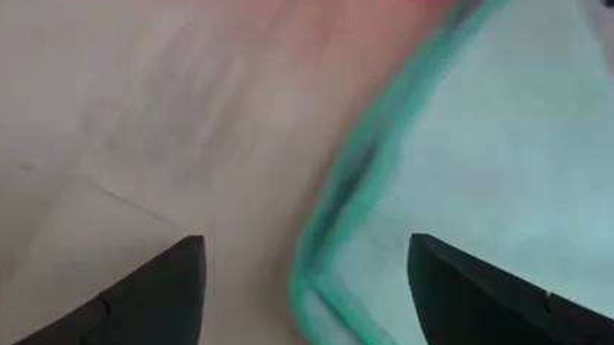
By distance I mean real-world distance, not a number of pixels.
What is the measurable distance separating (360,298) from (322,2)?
90 millimetres

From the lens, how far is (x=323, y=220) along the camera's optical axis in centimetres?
13.8

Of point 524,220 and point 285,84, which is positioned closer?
point 285,84

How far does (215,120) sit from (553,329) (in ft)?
0.281

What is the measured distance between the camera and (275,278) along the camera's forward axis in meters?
0.128

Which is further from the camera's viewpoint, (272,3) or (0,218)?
(272,3)

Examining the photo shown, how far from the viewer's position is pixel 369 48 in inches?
6.09

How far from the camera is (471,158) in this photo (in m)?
0.178

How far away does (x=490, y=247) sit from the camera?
0.599 ft

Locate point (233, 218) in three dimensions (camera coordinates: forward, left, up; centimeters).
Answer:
(12.1, 1.9, -1.2)

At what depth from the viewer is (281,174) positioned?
0.430ft

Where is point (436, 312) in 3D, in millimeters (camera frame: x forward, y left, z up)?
(94, -25, -27)

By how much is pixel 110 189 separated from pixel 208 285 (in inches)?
1.33

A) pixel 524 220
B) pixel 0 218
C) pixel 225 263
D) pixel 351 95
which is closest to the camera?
pixel 0 218

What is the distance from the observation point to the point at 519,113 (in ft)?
0.654

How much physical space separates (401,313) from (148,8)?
0.381 ft

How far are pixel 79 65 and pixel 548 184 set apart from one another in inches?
7.41

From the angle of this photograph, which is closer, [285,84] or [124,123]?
[124,123]

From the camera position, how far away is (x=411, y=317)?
15.6cm

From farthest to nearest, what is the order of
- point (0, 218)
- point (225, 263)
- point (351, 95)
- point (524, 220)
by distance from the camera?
point (524, 220), point (351, 95), point (225, 263), point (0, 218)

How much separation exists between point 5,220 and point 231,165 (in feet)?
0.175

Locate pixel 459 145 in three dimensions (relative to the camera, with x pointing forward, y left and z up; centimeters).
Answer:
(17.5, -5.4, 1.0)

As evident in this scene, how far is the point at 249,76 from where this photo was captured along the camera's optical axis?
127 mm
